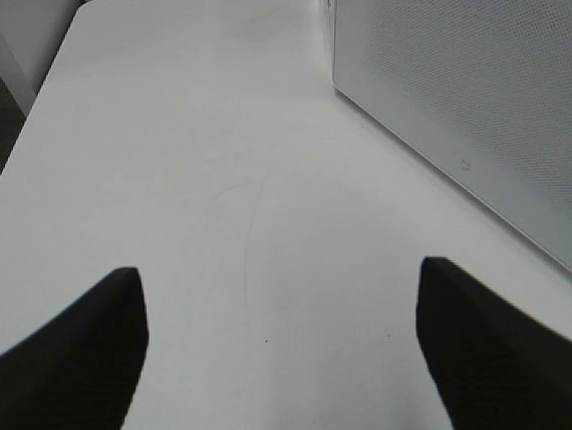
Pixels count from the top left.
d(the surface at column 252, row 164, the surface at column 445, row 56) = 7.9 inches.
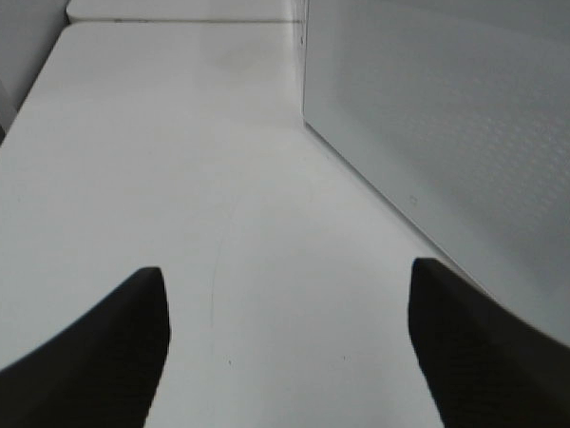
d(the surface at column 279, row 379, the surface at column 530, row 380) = 12.6 inches.
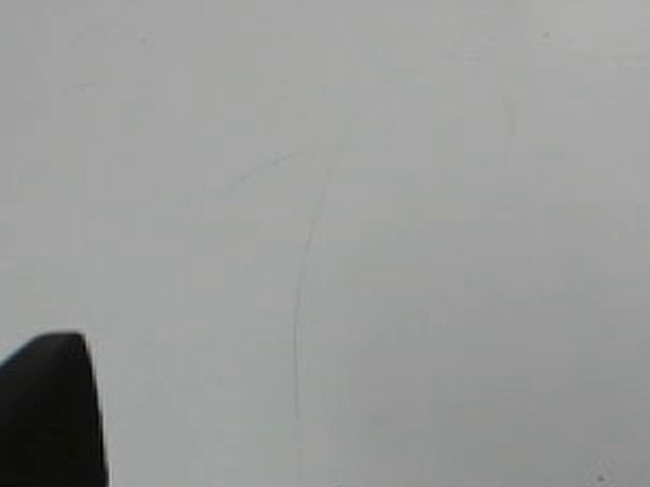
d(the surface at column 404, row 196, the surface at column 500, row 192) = 1.6 inches.
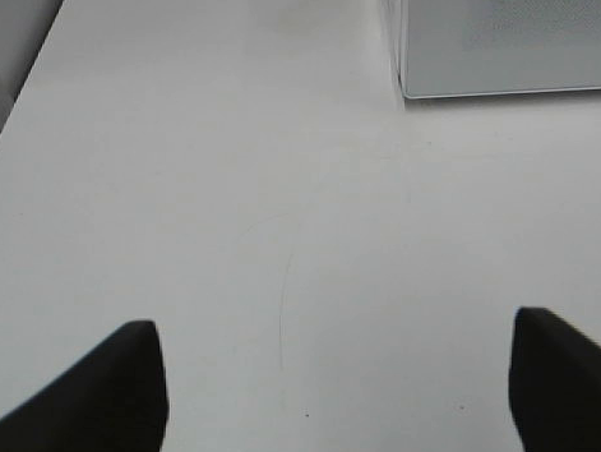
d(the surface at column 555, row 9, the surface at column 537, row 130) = 3.7 inches.
